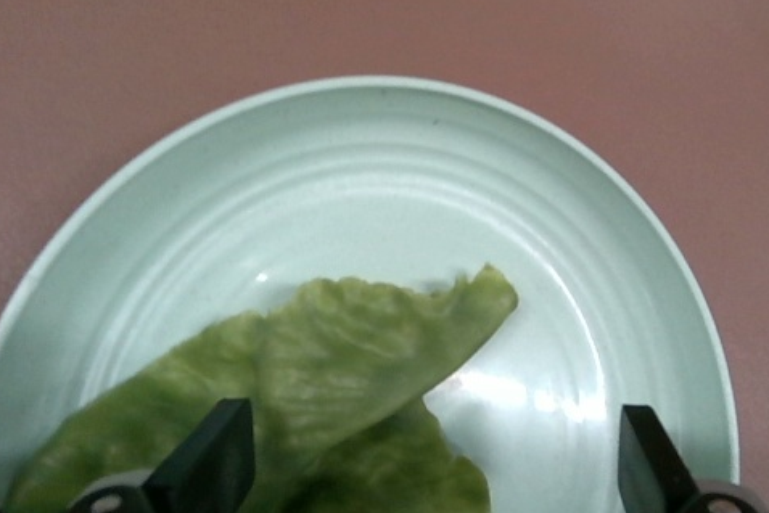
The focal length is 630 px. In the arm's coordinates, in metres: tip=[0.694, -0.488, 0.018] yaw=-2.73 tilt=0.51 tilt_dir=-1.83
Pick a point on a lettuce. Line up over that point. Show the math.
Lettuce: at (328, 423)
Going straight down, the gripper lands at: (434, 433)
Gap right in the image ≈ -0.028 m
Gap up in the image ≈ 0.003 m
Image right, in the arm's axes = (cos(yaw), sin(yaw)) = (cos(-2.73), sin(-2.73)) = (-0.916, -0.400)
Image up, in the arm's axes = (-sin(yaw), cos(yaw)) = (0.400, -0.916)
Move = gap right × image right + gap up × image up = -0.028 × (-0.916, -0.400) + 0.003 × (0.400, -0.916) = (0.027, 0.008) m
Goal = tip + move = (0.694, -0.488) + (0.027, 0.008) = (0.721, -0.480) m
Length of the move = √(0.027² + 0.008²) = 0.028 m
Lined up before the move (within 0.02 m)? 0.028 ≥ 0.02, so no
